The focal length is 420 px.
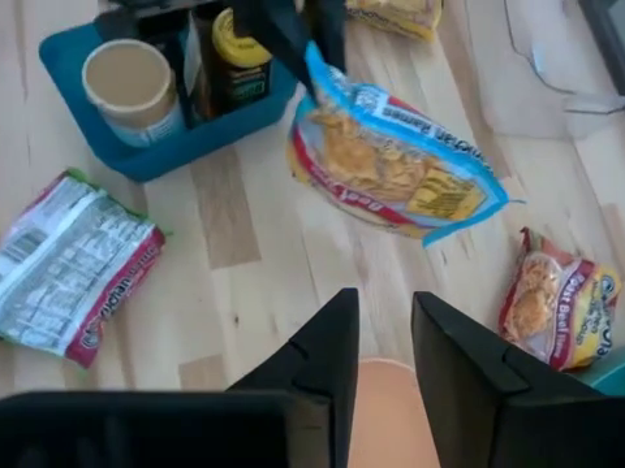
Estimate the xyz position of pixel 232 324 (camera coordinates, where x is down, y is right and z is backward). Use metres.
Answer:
(0.082, -0.071, -0.387)

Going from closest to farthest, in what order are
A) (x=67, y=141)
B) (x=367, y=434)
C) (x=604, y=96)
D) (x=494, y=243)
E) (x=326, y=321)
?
(x=326, y=321) < (x=367, y=434) < (x=67, y=141) < (x=494, y=243) < (x=604, y=96)

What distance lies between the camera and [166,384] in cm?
36.8

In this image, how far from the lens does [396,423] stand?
366 mm

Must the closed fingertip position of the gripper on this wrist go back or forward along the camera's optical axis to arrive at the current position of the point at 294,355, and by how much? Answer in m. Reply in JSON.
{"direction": "back", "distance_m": 0.038}

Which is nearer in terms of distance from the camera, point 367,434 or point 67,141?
point 367,434

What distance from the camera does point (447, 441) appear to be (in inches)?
3.04

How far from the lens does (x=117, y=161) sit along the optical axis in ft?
1.13

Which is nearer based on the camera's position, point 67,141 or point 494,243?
point 67,141

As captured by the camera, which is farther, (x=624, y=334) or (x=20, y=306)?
(x=624, y=334)

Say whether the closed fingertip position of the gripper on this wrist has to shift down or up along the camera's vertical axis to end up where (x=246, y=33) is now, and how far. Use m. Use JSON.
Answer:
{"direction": "up", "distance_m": 0.139}

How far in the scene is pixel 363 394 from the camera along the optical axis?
35.8 centimetres

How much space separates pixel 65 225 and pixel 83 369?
0.12 metres

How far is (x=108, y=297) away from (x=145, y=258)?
0.04 meters

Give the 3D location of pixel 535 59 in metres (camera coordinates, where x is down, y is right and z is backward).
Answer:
(-0.222, 0.284, -0.511)

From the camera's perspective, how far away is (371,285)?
16.22 inches

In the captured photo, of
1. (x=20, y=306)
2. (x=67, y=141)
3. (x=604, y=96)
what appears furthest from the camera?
(x=604, y=96)

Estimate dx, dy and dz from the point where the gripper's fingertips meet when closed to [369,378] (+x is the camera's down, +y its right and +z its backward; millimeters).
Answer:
(99, 27, -232)

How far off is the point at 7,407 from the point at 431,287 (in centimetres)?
41.1

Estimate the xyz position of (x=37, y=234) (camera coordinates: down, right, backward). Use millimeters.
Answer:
(1, -213, -346)

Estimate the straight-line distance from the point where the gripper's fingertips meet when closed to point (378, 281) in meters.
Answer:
0.31

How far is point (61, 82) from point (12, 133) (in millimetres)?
90

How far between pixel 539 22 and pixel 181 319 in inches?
22.14

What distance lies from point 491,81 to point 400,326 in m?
0.32

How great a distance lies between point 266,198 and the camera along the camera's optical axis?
1.380ft

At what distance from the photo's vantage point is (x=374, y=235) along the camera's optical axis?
426 millimetres

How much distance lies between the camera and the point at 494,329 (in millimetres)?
417
